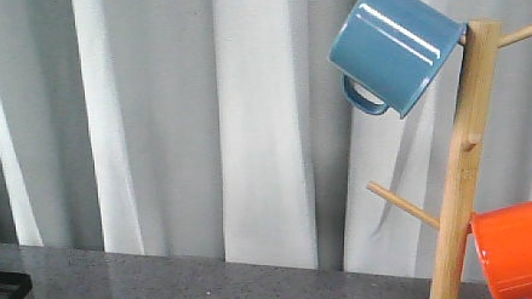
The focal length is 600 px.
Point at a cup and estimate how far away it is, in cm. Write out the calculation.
Pixel: (394, 41)
Edges: (343, 25), (432, 78)
Span in the image = √((432 − 343)² + (78 − 25)²) = 104 px
True span ≈ 6.7 cm
Depth = focal length × true span / span in the image = 600 × 6.7 / 104 = 38.7 cm
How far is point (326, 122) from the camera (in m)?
0.60
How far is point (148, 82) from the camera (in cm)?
60.2
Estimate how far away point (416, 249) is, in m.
0.62
